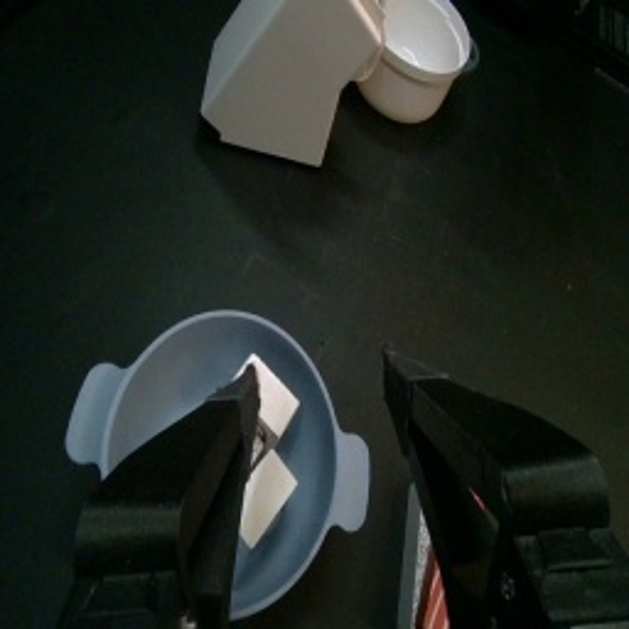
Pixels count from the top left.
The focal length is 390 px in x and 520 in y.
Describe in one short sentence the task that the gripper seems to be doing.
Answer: The open gripper seems to be placing an object into a container or picking one out of it.
What's the 3D distance the pale blue bowl at (148, 396) to the surface at (6, 254)? Roughly is fine. Tell me briefly.
Answer: Somewhere around 140 millimeters.
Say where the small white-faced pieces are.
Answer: in the blue bowl
What's the extra depth of the surface at (180, 60) beyond the surface at (156, 259)? Roughly is fine. Tell me briefly.
Answer: Roughly 71 millimeters.
Say the depth of the pale blue bowl at (148, 396). Roughly is fine. Tell me briefly.
Answer: Estimated at 216 millimeters.
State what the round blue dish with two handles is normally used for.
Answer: holding or serving food
